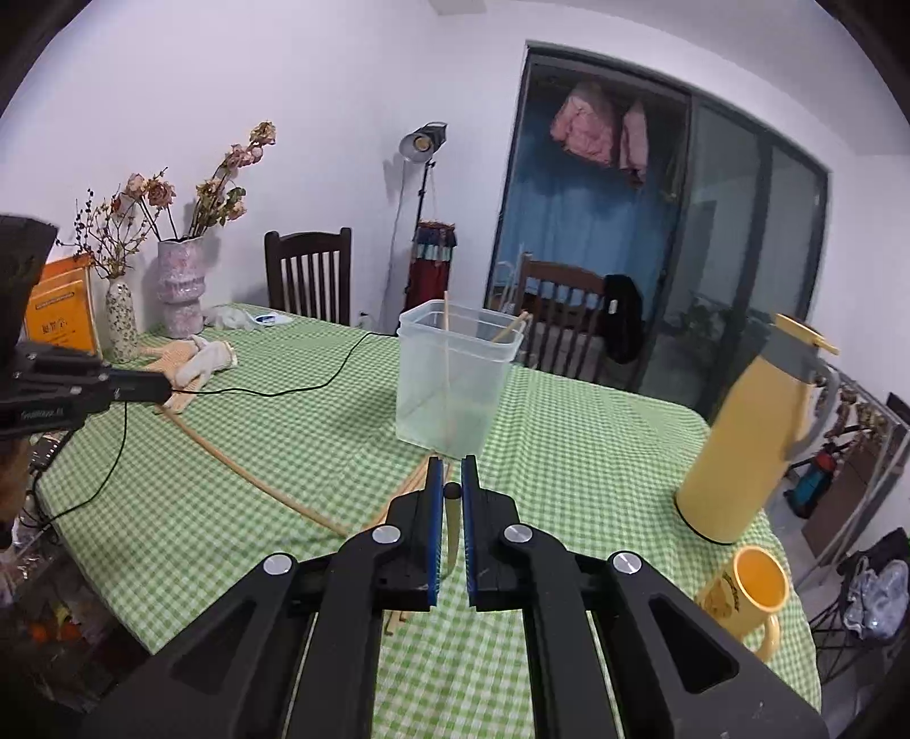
Measured along the camera's axes, the move that sends the container at (453, 373) to where the glove at (216, 355) is comes to 43 cm to the left, 3 cm up and 12 cm forward.
If the container at (453, 373) were picked up and set down at the yellow thermos jug, it would have traveled across the image to the right.
the depth move for the yellow thermos jug to reach the glove, relative to the camera, is farther
